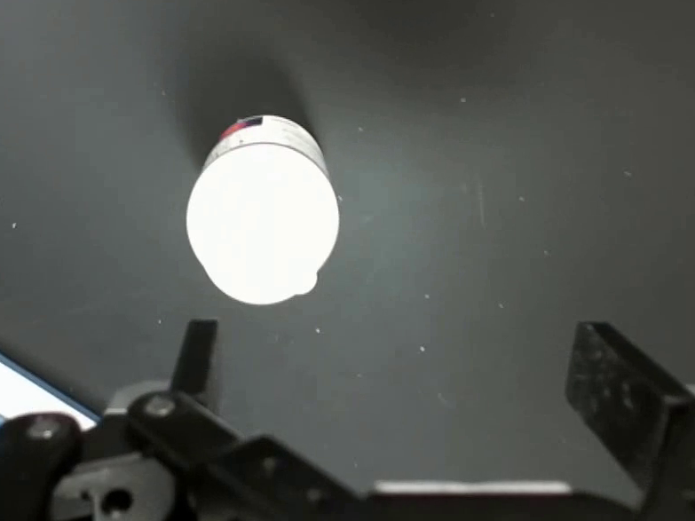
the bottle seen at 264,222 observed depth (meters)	0.206
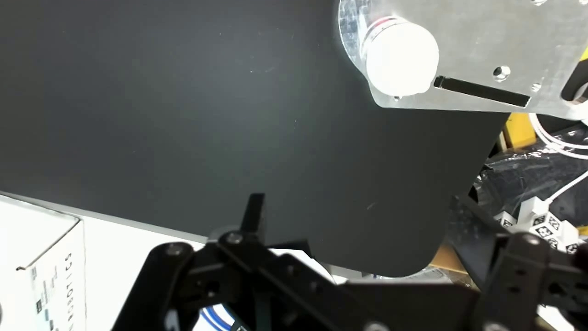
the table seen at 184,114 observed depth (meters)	0.409
